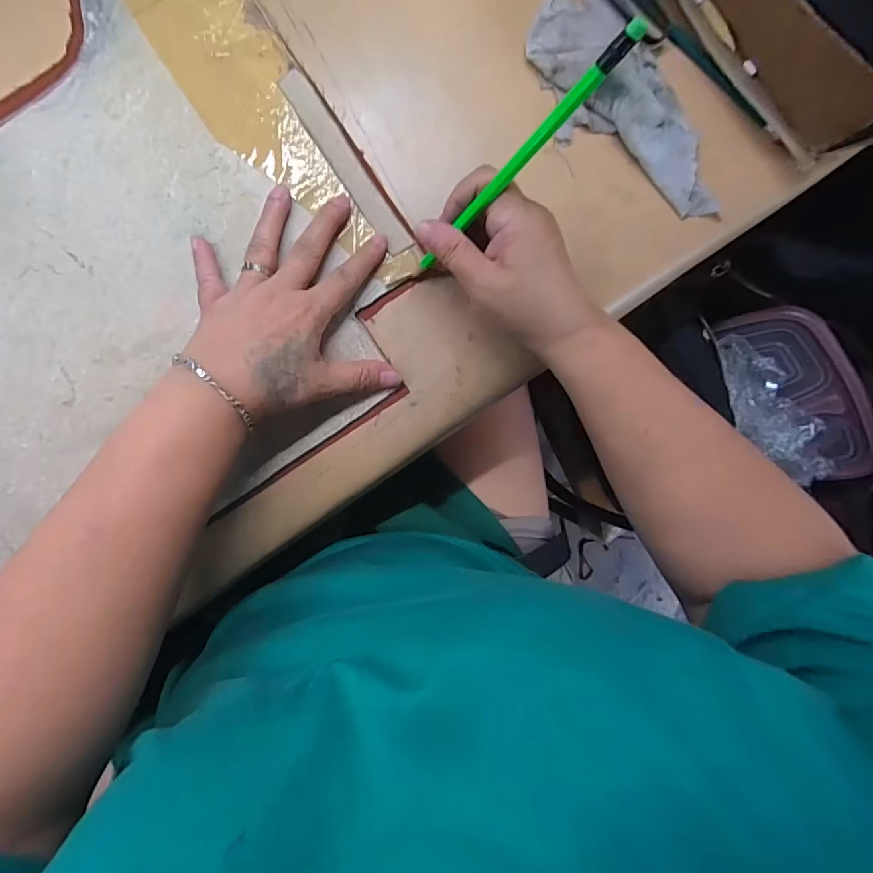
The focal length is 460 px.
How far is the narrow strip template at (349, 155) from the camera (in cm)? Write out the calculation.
Opposite edges: (286, 72), (406, 249)
Real span ≈ 13.9 cm
Span in pixels = √((406 - 286)² + (249 - 72)²) = 214 px
Depth = focal length · real span / span in pixels = 460 · 13.9 / 214 = 29.9 cm
